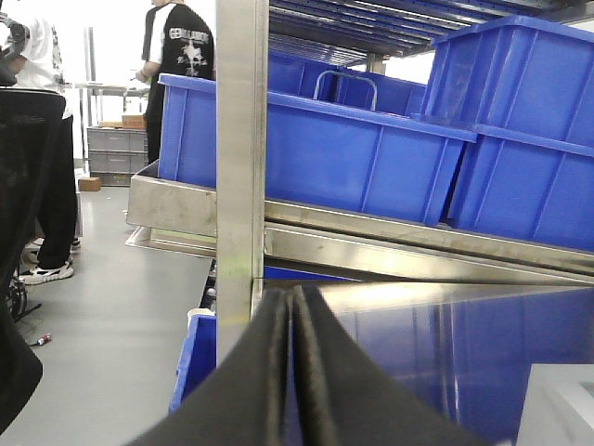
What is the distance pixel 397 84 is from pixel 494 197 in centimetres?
90.5

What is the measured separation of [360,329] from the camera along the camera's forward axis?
504 mm

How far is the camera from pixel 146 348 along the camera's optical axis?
6.142 feet

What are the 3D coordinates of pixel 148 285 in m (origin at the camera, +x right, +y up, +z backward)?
(-0.729, -0.433, -2.443)

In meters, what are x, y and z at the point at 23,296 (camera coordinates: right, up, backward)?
(-1.225, -0.432, -2.159)

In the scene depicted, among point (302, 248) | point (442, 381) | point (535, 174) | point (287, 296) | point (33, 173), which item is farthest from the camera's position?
point (33, 173)

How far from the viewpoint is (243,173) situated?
59.9 centimetres

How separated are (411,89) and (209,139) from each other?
107.0cm

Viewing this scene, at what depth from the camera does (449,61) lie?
87.7cm

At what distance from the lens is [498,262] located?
686mm

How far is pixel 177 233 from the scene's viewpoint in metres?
0.692

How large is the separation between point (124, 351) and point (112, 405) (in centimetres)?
32.7

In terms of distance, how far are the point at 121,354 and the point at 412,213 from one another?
1.510 meters

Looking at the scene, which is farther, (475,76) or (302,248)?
(475,76)

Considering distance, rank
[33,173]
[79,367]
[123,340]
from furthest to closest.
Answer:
1. [123,340]
2. [79,367]
3. [33,173]

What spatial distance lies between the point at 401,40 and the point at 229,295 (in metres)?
1.328

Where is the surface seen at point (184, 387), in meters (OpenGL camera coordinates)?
(-0.199, -0.357, -0.898)

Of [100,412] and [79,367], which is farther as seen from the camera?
[79,367]

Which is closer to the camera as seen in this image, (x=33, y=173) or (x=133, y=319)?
(x=33, y=173)

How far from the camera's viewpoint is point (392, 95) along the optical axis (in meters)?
1.544

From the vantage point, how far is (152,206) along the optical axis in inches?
25.73

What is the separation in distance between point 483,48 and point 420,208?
0.279 metres

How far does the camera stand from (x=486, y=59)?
0.722 m
